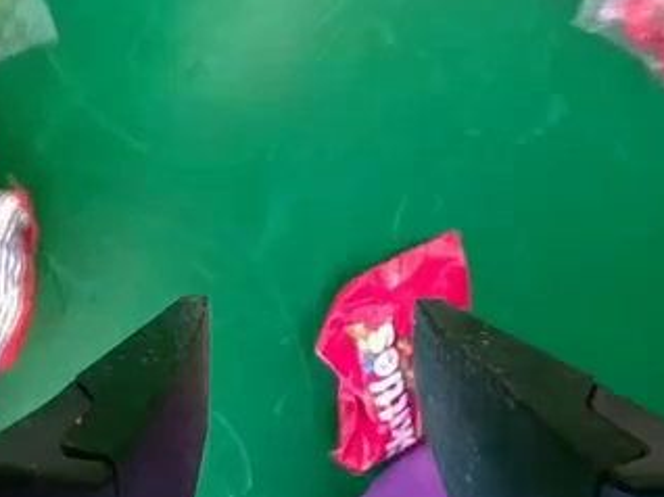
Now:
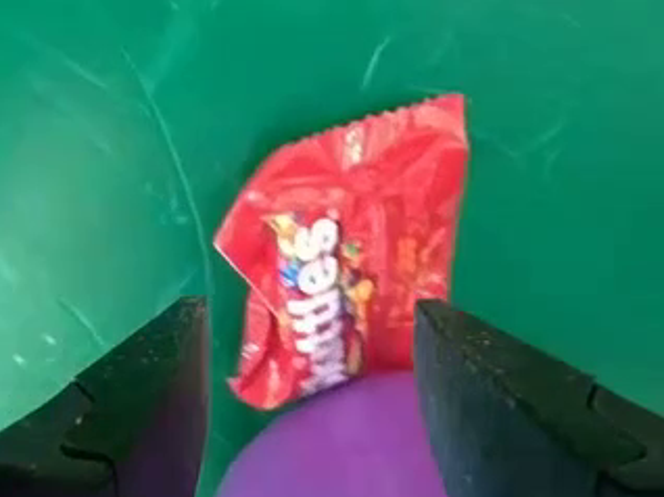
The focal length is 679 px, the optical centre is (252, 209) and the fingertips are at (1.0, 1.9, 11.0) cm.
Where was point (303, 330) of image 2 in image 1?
[382, 404]
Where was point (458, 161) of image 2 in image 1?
[462, 274]
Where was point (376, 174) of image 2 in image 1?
[411, 289]
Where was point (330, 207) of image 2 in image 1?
[387, 315]
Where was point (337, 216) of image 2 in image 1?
[392, 320]
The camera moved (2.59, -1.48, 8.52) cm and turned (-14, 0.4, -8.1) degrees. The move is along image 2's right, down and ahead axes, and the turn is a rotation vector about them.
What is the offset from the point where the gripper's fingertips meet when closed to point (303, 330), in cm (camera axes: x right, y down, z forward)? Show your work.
Match in image 1: (382, 404)
Lens distortion: small
Corrected for the turn = (382, 404) rotated by (14, -0.4, 8.1) degrees = (356, 249)
Shift in y = 249 - 330 = -81 px
Pixels from centre = 249 - 209 = 40 px
Depth = (focal length * move down - pixels from centre * move ahead) / shift = (679 * (-1.48) - 40 * 8.52) / (-81) = (-1004.92 - 340.8) / (-81) = -1345.72 / (-81) = 16.6 cm
Right of the camera = (x - centre x) * depth / focal length = (303 - 252) * 16.6 / 679 = 1.2 cm
Down from the camera = (y - centre y) * depth / focal length = (330 - 209) * 16.6 / 679 = 3.0 cm
Offset = (right, down, depth) - fingertips = (1.2, 3.0, 16.6) - (1.0, 1.9, 11.0) = (0.2, 1.1, 5.6) cm
Between the fingers? no
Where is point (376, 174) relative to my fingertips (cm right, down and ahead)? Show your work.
Match in image 1: (411, 289)
Lens distortion: small, but the shift is too small to rely on once the turn is undone
Estimated depth ≈ 16.3 cm
Right of the camera = (x - centre x) * depth / focal length = (376 - 252) * 16.3 / 679 = 3.0 cm
Down from the camera = (y - centre y) * depth / focal length = (174 - 209) * 16.3 / 679 = -0.8 cm
Offset = (right, down, depth) - fingertips = (3.0, -0.8, 16.3) - (1.0, 1.9, 11.0) = (2.0, -2.7, 5.3) cm
Between the fingers? no
